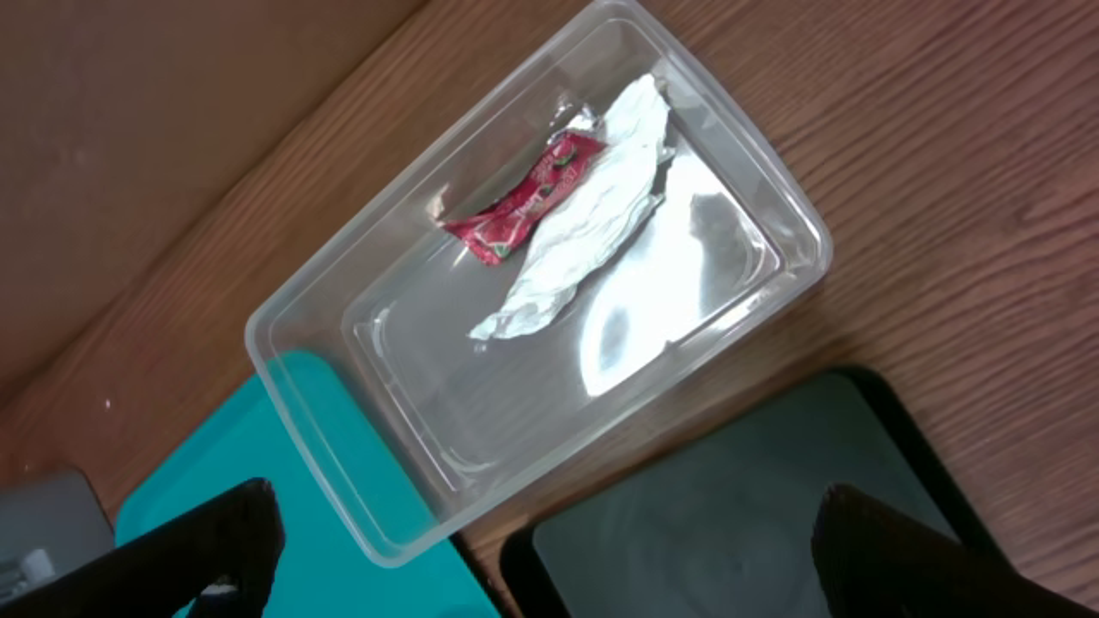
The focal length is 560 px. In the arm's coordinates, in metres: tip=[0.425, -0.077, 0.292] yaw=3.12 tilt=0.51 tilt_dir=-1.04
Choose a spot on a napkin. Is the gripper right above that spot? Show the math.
Napkin: pixel (584, 217)
Spot straight below the gripper: (669, 356)
Gap right in the picture ≈ -0.052 m
Gap up in the picture ≈ 0.092 m
Picture right, in the arm's axes = (cos(yaw), sin(yaw)) = (cos(3.12), sin(3.12)) = (-1.000, 0.022)
Picture up, in the arm's axes = (-sin(yaw), cos(yaw)) = (-0.022, -1.000)
Move = gap right * picture right + gap up * picture up = -0.052 * (-1.000, 0.022) + 0.092 * (-0.022, -1.000) = (0.050, -0.093) m
Goal = tip + move = (0.425, -0.077) + (0.050, -0.093) = (0.475, -0.170) m
Distance to move = sqrt(0.050^2 + (-0.093)^2) = 0.106 m
Lined up (within 0.02 m)? 0.106 >= 0.02, so no
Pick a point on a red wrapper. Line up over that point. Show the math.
Red wrapper: pixel (514, 205)
Spot straight below the gripper: (669, 356)
Gap right in the picture ≈ -0.101 m
Gap up in the picture ≈ 0.103 m
Picture right, in the arm's axes = (cos(yaw), sin(yaw)) = (cos(3.12), sin(3.12)) = (-1.000, 0.022)
Picture up, in the arm's axes = (-sin(yaw), cos(yaw)) = (-0.022, -1.000)
Move = gap right * picture right + gap up * picture up = -0.101 * (-1.000, 0.022) + 0.103 * (-0.022, -1.000) = (0.099, -0.105) m
Goal = tip + move = (0.425, -0.077) + (0.099, -0.105) = (0.524, -0.182) m
Distance to move = sqrt(0.099^2 + (-0.105)^2) = 0.144 m
Lined up before moving (within 0.02 m)? 0.144 >= 0.02, so no
